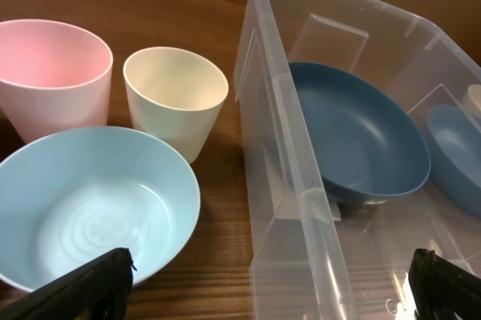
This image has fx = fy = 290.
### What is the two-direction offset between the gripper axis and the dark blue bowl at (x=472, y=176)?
To line the gripper up with the dark blue bowl at (x=472, y=176) in its own frame, it should move 22.1 centimeters to the right and 8.3 centimeters down.

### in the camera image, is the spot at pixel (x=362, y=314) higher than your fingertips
No.

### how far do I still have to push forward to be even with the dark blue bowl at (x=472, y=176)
The approach-axis offset between the TCP and the dark blue bowl at (x=472, y=176) is 20.7 centimeters.

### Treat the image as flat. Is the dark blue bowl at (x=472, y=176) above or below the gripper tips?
The dark blue bowl at (x=472, y=176) appears above the gripper tips in the image.

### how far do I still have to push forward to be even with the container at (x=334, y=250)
The approach-axis offset between the TCP and the container at (x=334, y=250) is 0.7 centimeters.

